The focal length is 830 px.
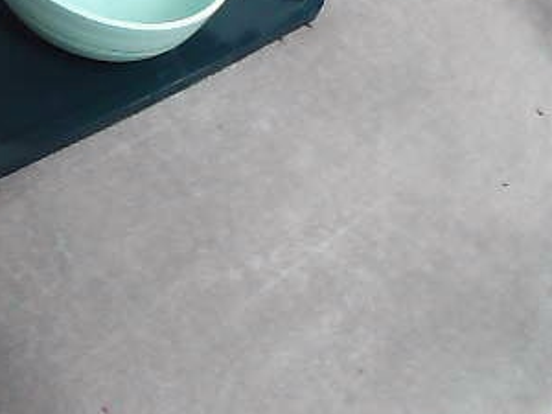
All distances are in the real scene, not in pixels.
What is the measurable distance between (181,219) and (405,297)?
0.406ft

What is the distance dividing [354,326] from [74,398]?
141mm

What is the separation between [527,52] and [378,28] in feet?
0.39

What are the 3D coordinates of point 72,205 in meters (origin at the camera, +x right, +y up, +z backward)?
(-0.092, 0.001, -0.382)

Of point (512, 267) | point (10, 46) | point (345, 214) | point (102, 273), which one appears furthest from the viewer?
point (512, 267)

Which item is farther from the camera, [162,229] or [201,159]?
[201,159]

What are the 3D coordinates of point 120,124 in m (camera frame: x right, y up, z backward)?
(-0.076, 0.041, -0.415)

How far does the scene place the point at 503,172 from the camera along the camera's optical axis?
506mm

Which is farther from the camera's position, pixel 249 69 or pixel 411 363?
pixel 249 69

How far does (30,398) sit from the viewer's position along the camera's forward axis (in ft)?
1.09

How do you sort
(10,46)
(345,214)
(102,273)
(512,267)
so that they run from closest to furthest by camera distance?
(102,273)
(10,46)
(345,214)
(512,267)

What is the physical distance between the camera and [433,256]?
0.45 metres

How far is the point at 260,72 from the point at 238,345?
164mm

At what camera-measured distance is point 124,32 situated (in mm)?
377

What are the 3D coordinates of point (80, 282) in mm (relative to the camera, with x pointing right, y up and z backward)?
(-86, -33, -365)

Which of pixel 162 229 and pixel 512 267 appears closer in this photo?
pixel 162 229

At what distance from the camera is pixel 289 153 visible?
0.45 m

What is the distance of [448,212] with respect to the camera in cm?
47.2

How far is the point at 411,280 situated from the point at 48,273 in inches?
7.33

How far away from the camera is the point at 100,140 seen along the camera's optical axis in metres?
0.41

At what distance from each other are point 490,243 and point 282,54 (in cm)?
16.0

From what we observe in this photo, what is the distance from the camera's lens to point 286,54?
1.584 ft

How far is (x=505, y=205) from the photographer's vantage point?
493 millimetres
